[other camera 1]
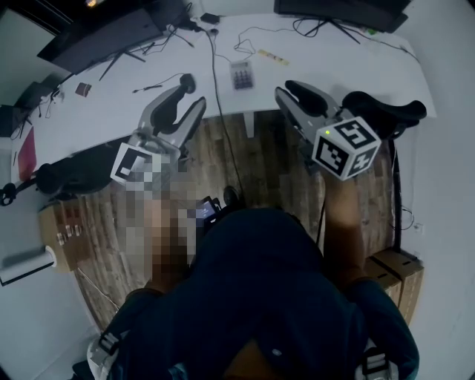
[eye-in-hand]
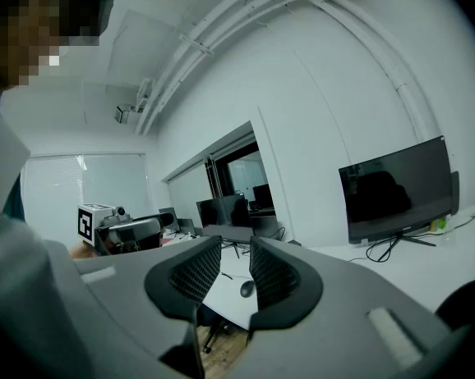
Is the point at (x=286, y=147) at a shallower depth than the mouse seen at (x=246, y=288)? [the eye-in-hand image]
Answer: No
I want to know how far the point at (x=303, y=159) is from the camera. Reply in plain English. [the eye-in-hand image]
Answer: Measured from the camera, the point at (x=303, y=159) is 75.5 cm away.
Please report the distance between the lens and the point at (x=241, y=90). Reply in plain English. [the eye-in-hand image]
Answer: The z-distance from the camera to the point at (x=241, y=90) is 93.6 cm.
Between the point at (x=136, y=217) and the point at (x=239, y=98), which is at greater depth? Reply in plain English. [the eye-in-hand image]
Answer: Of the point at (x=136, y=217) and the point at (x=239, y=98), the more remote from the camera is the point at (x=136, y=217).
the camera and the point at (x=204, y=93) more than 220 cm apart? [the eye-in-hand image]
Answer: No
